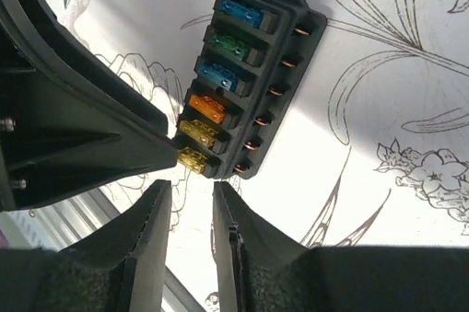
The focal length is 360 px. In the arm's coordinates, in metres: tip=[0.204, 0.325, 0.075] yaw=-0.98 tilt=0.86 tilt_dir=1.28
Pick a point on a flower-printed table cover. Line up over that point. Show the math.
Flower-printed table cover: at (376, 160)
Where the gripper would land: (240, 160)
Gap right in the image ≈ 0.059 m
Gap up in the image ≈ 0.005 m
Image right, in the arm's axes = (cos(yaw), sin(yaw)) = (cos(-0.98), sin(-0.98)) = (0.557, -0.830)
Image up, in the arm's axes = (-sin(yaw), cos(yaw)) = (0.830, 0.557)
Move = gap right × image right + gap up × image up = 0.059 × (0.557, -0.830) + 0.005 × (0.830, 0.557) = (0.037, -0.046) m
Target = tip + move = (0.204, 0.325) + (0.037, -0.046) = (0.241, 0.279) m
Distance to move = √(0.037² + (-0.046)²) = 0.059 m
Lined up to begin with (within 0.02 m)? 0.059 ≥ 0.02, so no
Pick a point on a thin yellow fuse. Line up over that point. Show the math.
Thin yellow fuse: at (194, 129)
Where the gripper would land: (240, 160)
Gap right in the image ≈ -0.019 m
Gap up in the image ≈ 0.016 m
Image right, in the arm's axes = (cos(yaw), sin(yaw)) = (cos(-0.98), sin(-0.98)) = (0.557, -0.830)
Image up, in the arm's axes = (-sin(yaw), cos(yaw)) = (0.830, 0.557)
Move = gap right × image right + gap up × image up = -0.019 × (0.557, -0.830) + 0.016 × (0.830, 0.557) = (0.003, 0.025) m
Target = tip + move = (0.204, 0.325) + (0.003, 0.025) = (0.207, 0.350) m
Distance to move = √(0.003² + 0.025²) = 0.025 m
Lined up to begin with (within 0.02 m)? 0.025 ≥ 0.02, so no
